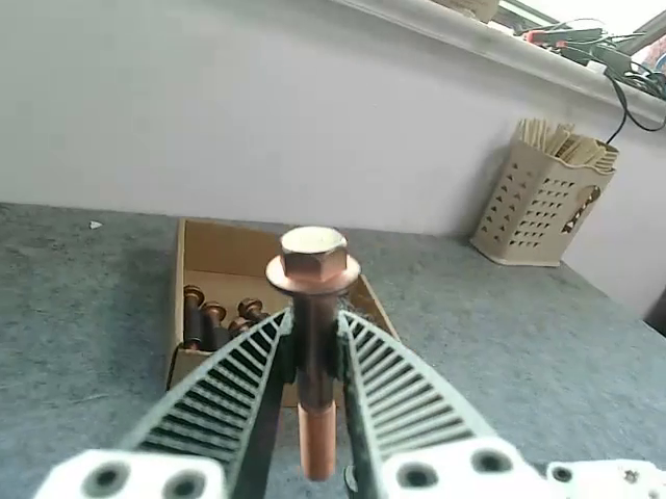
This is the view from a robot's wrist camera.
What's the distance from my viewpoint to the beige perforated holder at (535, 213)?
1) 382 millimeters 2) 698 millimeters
2)
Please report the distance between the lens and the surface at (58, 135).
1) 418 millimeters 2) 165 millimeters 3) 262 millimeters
1)
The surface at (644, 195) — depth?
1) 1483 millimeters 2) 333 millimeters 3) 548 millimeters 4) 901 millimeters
4)
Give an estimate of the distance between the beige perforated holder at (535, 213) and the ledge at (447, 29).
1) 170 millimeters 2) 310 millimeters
2)
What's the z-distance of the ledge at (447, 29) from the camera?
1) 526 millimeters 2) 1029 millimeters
1)
